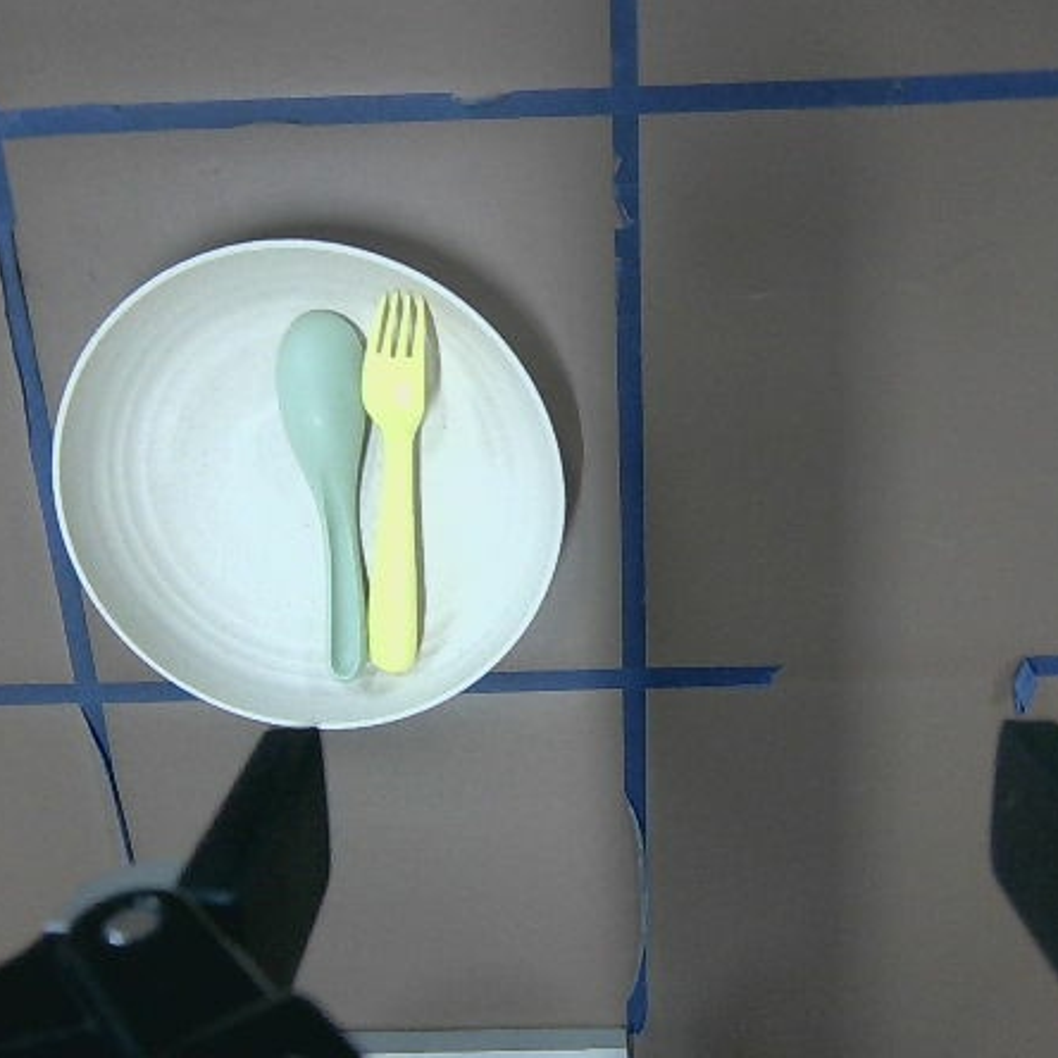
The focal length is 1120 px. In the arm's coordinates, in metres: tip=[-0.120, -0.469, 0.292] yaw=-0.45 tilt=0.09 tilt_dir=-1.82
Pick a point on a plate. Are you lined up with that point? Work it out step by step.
Plate: at (184, 503)
Going straight down, the gripper lands at: (608, 364)
Gap right in the image ≈ -0.175 m
Gap up in the image ≈ -0.056 m
Image right, in the arm's axes = (cos(yaw), sin(yaw)) = (cos(-0.45), sin(-0.45)) = (0.900, -0.435)
Image up, in the arm's axes = (-sin(yaw), cos(yaw)) = (0.435, 0.900)
Move = gap right × image right + gap up × image up = -0.175 × (0.900, -0.435) + (-0.056) × (0.435, 0.900) = (-0.182, 0.026) m
New position = tip + move = (-0.120, -0.469) + (-0.182, 0.026) = (-0.302, -0.443) m
Distance to move = √((-0.182)² + 0.026²) = 0.184 m
Lined up (within 0.02 m)? 0.184 ≥ 0.02, so no
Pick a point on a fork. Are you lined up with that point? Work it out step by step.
Fork: at (396, 344)
Going straight down, the gripper lands at: (608, 364)
Gap right in the image ≈ -0.081 m
Gap up in the image ≈ 0.012 m
Image right, in the arm's axes = (cos(yaw), sin(yaw)) = (cos(-0.45), sin(-0.45)) = (0.900, -0.435)
Image up, in the arm's axes = (-sin(yaw), cos(yaw)) = (0.435, 0.900)
Move = gap right × image right + gap up × image up = -0.081 × (0.900, -0.435) + 0.012 × (0.435, 0.900) = (-0.068, 0.046) m
New position = tip + move = (-0.120, -0.469) + (-0.068, 0.046) = (-0.188, -0.423) m
Distance to move = √((-0.068)² + 0.046²) = 0.082 m
Lined up (within 0.02 m)? 0.082 ≥ 0.02, so no
